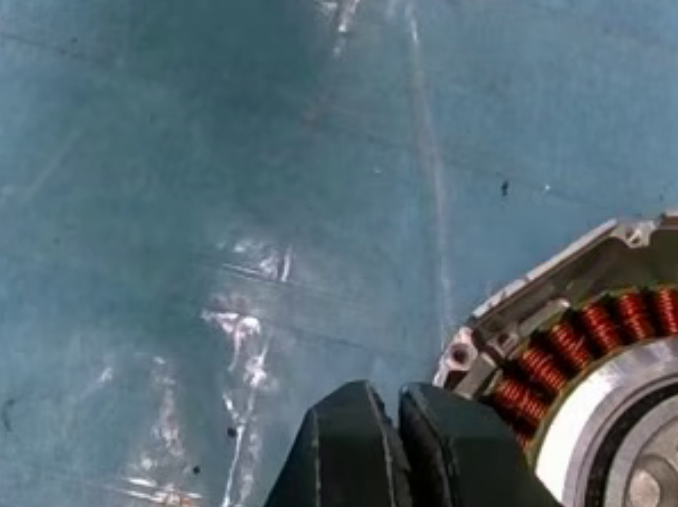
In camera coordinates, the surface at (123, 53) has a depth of 6 inches.
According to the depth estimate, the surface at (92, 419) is 5 inches from the camera.
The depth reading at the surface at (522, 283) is 5 inches.
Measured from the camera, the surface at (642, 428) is 5 inches away.
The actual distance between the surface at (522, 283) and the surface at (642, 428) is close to 1 inch.
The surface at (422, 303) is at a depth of 6 inches.
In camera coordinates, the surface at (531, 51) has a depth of 7 inches.
